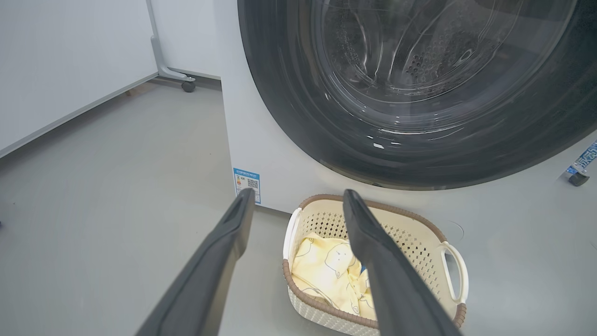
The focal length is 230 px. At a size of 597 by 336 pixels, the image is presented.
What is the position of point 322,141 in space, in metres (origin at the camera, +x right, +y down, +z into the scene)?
(0.040, -0.033, 0.381)

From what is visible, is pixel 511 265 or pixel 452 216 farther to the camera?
pixel 511 265

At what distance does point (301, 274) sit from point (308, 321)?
0.092 meters

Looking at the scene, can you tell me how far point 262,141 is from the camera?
45.4 cm

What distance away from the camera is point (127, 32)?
33.56 inches

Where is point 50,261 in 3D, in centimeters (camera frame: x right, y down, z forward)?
(-52.1, 21.1, 45.6)

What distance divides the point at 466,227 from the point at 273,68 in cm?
47.7

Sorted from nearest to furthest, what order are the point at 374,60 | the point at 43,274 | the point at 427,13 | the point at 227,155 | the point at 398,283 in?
1. the point at 398,283
2. the point at 427,13
3. the point at 374,60
4. the point at 43,274
5. the point at 227,155

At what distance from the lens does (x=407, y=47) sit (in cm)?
34.2

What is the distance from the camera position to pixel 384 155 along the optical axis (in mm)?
368

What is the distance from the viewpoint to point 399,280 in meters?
0.063

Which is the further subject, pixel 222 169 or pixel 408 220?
pixel 222 169

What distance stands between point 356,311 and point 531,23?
47.8 cm

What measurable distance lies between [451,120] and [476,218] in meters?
0.219

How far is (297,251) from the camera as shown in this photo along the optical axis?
1.501 ft

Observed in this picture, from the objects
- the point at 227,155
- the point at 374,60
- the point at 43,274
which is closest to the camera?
the point at 374,60

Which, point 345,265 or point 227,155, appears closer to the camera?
point 345,265

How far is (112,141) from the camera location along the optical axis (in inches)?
30.60

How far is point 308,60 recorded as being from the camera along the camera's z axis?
1.120 ft

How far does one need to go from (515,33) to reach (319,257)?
446 millimetres

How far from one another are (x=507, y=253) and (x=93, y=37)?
1392mm

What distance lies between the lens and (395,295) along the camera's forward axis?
61 mm

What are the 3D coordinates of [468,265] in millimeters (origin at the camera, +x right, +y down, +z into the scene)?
(402, 245, 528)
